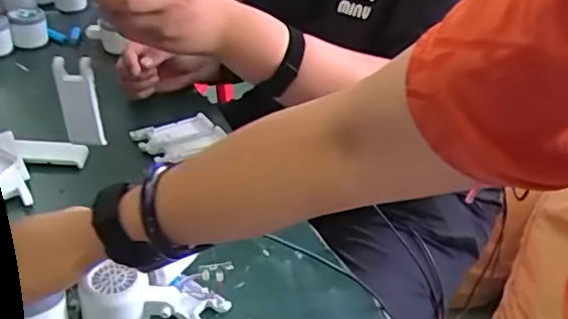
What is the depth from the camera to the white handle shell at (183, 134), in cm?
76.2
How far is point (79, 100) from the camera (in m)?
0.633
